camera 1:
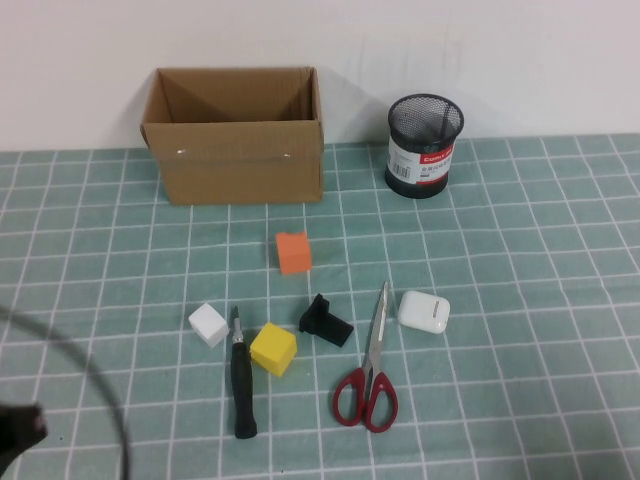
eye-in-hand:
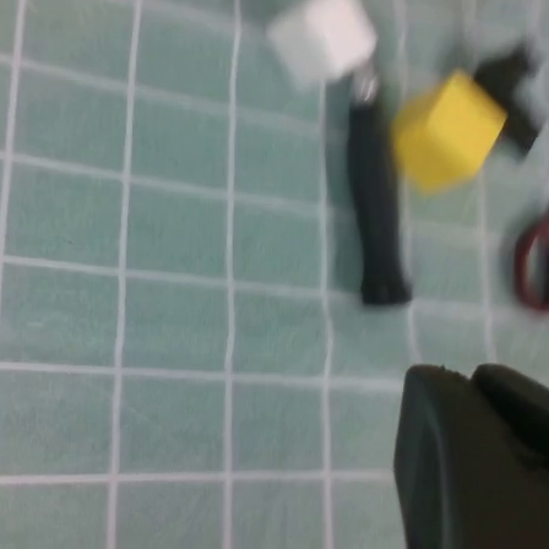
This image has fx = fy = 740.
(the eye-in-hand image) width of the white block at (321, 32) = 1.7 inches
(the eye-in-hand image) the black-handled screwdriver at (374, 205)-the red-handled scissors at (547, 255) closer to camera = The black-handled screwdriver
